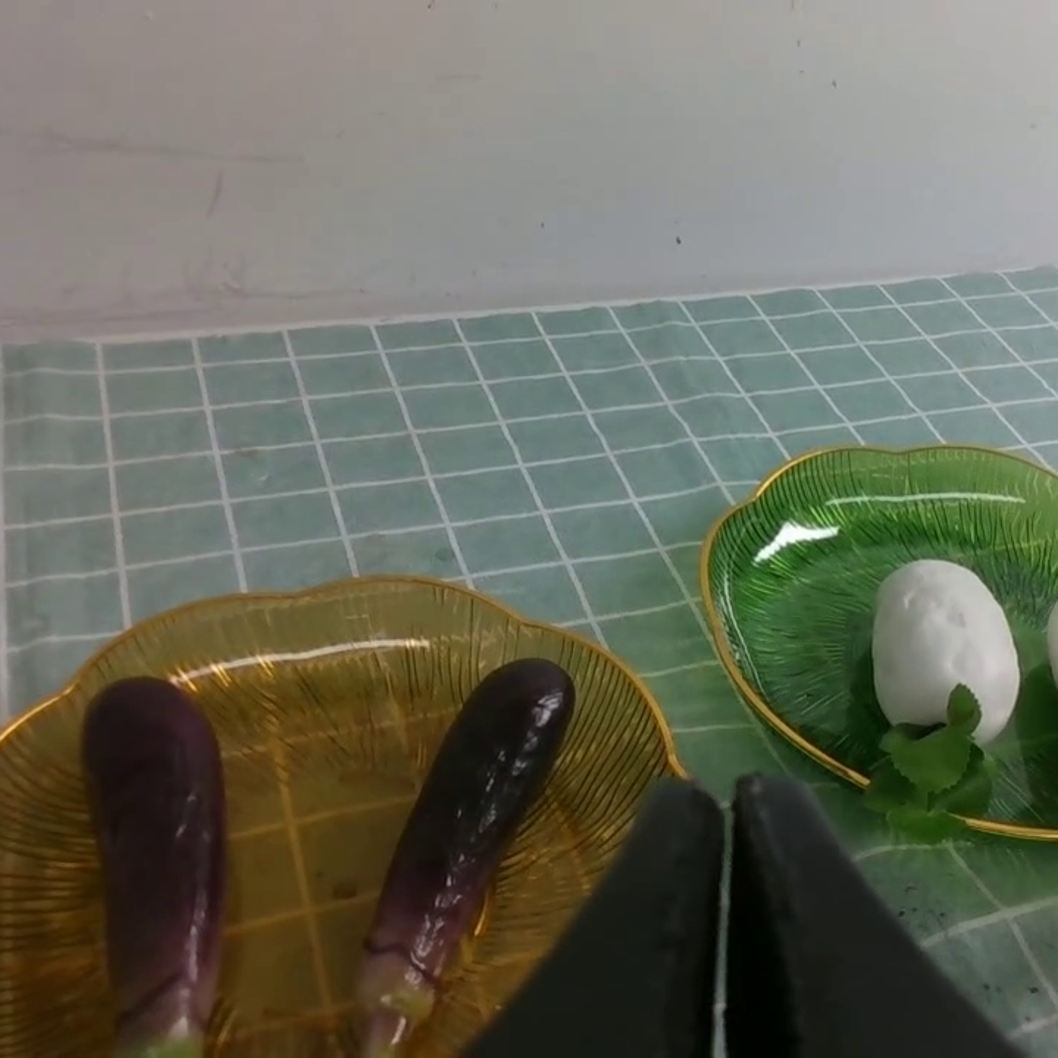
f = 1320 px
If the eggplant and the radish swapped places, which way would the eggplant have to move across the image, left or right?
Answer:
right
To have a horizontal scan of the image reach the radish only after the eggplant, should it begin at the left or right edge?
Answer:
left
